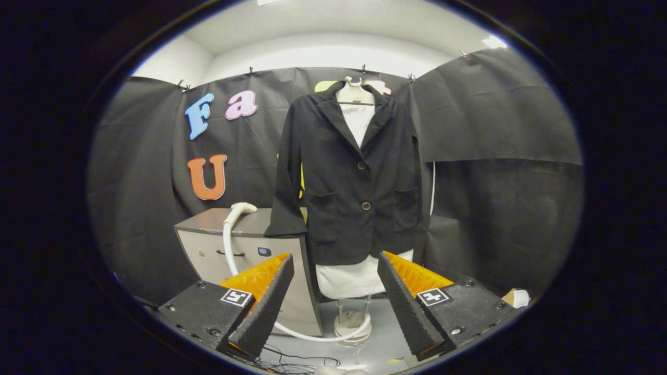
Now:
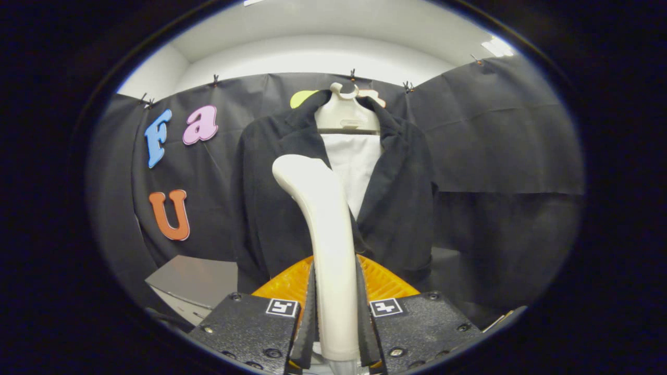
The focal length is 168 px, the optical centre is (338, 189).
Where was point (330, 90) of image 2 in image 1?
[344, 81]
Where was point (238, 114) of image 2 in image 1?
[273, 97]
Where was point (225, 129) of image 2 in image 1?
[263, 108]
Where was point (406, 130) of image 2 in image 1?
[393, 104]
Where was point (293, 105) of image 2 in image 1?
[318, 90]
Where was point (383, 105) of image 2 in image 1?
[388, 92]
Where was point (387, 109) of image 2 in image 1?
[393, 95]
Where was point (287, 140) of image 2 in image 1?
[322, 105]
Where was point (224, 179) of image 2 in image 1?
[262, 145]
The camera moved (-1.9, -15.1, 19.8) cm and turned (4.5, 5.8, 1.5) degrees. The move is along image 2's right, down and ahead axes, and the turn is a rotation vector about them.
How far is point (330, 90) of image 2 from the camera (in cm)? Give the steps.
In image 1: (344, 81)
Lens distortion: too large to triangulate
Depth by eye ~ 31.1 cm
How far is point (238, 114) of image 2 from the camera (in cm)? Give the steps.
In image 1: (273, 97)
Lens distortion: too large to triangulate
Depth by eye ~ 56.7 cm
